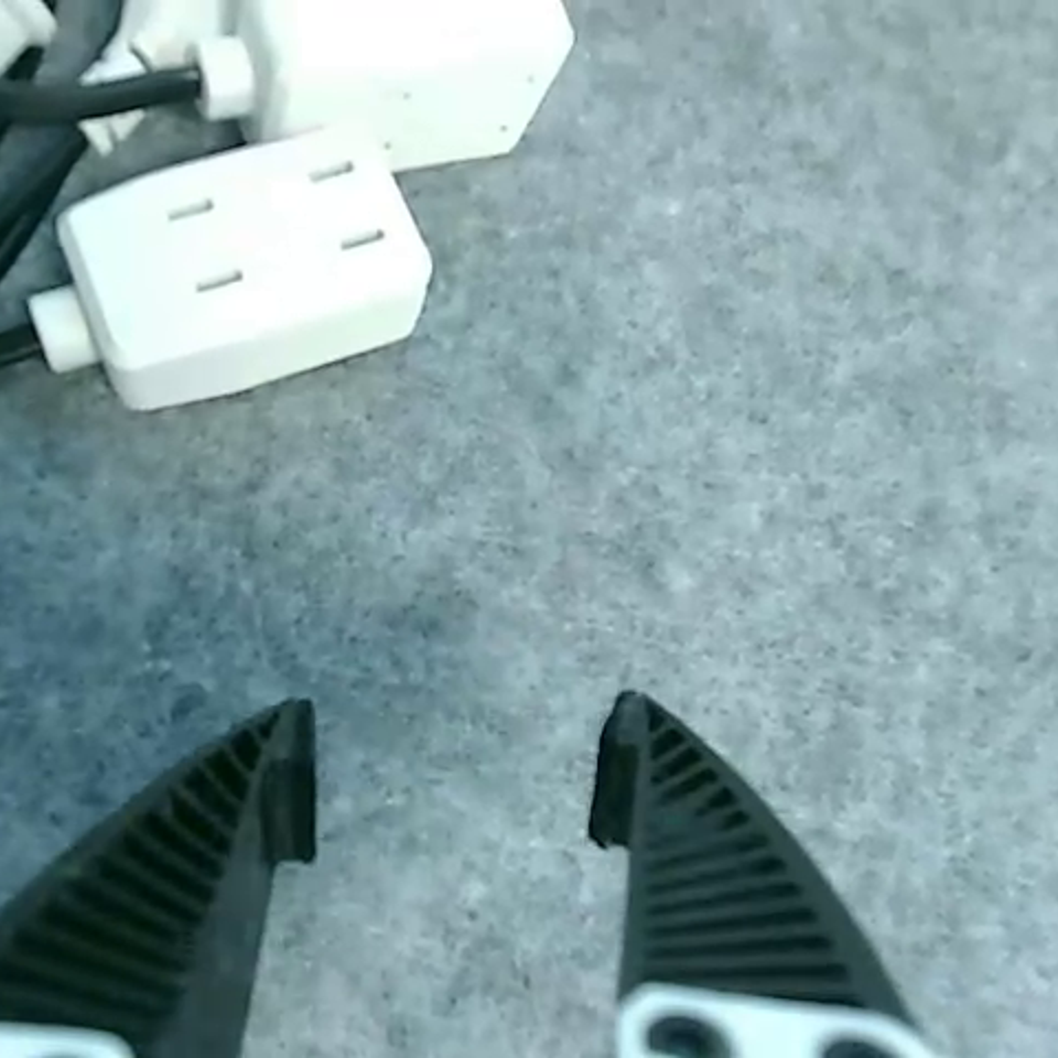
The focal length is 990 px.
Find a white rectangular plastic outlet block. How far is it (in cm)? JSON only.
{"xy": [444, 78], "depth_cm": 15.6}
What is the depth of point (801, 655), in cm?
16.6
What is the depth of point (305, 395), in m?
0.159
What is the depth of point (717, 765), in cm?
11.1
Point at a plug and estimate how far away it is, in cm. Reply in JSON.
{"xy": [252, 265], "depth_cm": 14.1}
